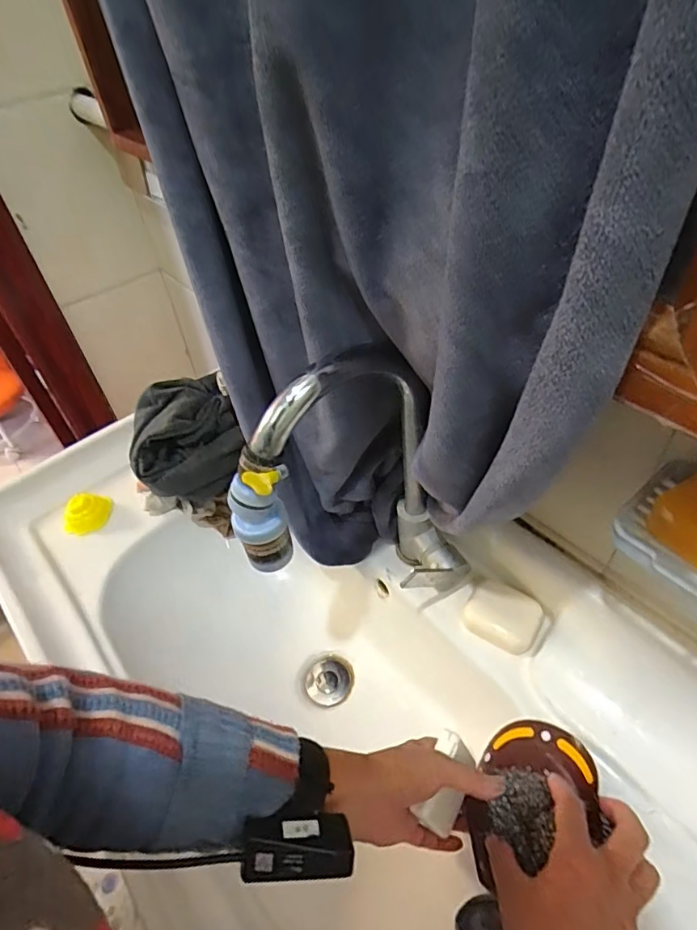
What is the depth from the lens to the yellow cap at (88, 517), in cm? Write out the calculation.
Edges: (62, 513), (112, 513)
Actual size across the view ≈ 6.7 cm
Size in pixels = 112 - 62 = 50 px
Focal length ≈ 530 px
Depth = focal length * actual size / size in pixels = 530 * 6.7 / 50 = 71.0 cm
